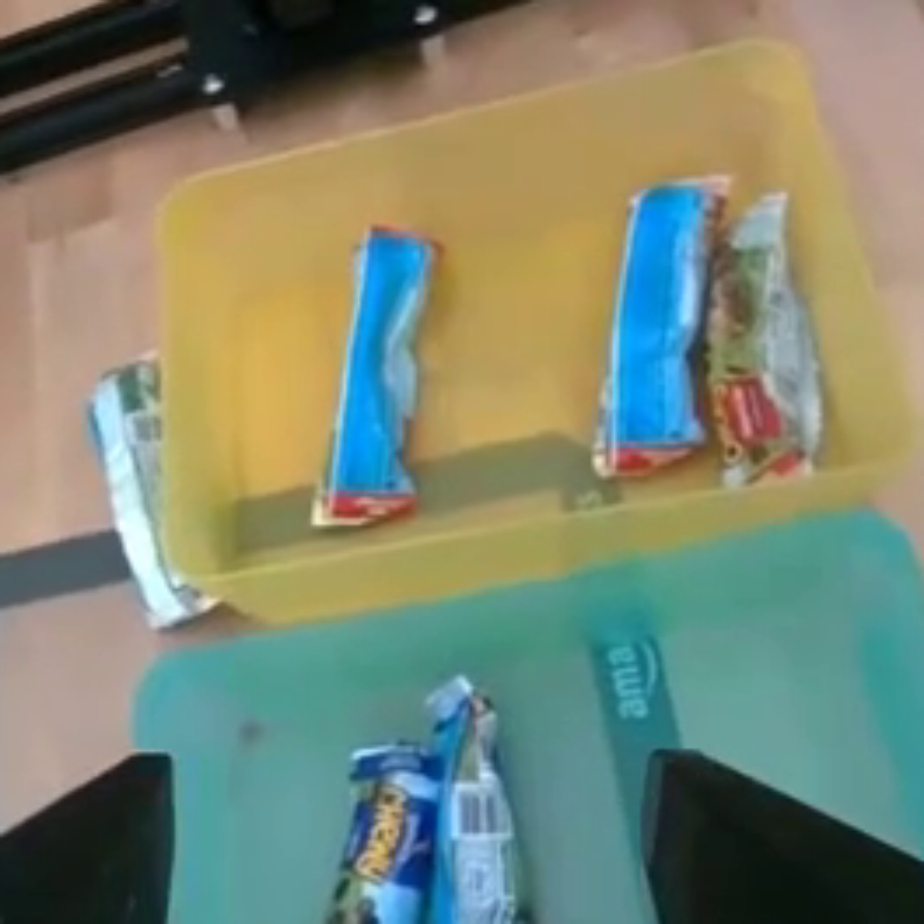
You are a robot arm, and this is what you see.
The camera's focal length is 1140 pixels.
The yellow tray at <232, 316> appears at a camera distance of 51 centimetres.
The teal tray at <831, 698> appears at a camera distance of 40 centimetres.
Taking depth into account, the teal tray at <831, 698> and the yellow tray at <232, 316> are 29 centimetres apart.
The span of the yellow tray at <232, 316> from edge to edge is 26 centimetres.
